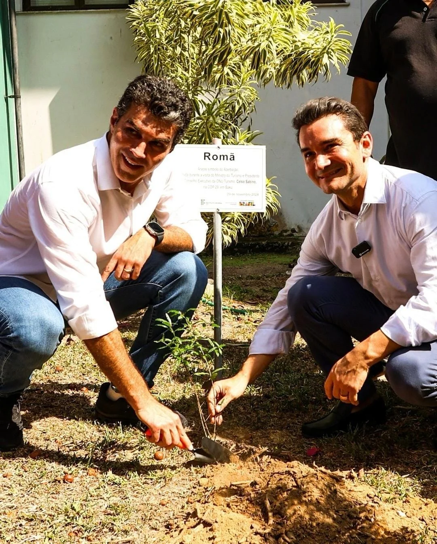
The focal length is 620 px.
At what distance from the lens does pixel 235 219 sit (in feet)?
20.8

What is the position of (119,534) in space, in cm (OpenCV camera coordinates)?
(-40, 105, 250)

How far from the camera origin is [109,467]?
302cm

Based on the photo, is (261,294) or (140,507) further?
(261,294)

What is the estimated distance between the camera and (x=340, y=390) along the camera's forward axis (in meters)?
2.74

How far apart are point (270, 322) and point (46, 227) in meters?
1.24

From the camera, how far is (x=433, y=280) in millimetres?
2676

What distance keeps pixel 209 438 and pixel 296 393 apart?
94cm

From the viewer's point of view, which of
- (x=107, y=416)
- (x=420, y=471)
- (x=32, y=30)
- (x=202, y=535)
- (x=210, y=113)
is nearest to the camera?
(x=202, y=535)

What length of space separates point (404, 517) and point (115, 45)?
284 inches

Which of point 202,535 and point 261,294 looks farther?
point 261,294

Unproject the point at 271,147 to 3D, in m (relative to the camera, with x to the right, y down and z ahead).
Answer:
(0.74, -1.75, 8.73)

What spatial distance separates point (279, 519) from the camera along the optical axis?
2.45 m

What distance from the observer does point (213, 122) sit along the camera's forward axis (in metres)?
5.95

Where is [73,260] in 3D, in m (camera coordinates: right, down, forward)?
(-0.62, -0.05, 2.68)

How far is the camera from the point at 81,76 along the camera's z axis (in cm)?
820

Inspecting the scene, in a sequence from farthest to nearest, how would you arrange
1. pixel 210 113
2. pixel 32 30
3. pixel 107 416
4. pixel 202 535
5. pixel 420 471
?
pixel 32 30 → pixel 210 113 → pixel 107 416 → pixel 420 471 → pixel 202 535

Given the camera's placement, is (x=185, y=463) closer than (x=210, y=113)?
Yes

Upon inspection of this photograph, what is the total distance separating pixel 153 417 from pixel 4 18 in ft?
21.8

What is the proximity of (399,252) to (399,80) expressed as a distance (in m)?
1.18

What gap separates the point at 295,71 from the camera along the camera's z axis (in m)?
6.11

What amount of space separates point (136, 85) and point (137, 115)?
164 millimetres

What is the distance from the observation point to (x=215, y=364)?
3.85 m
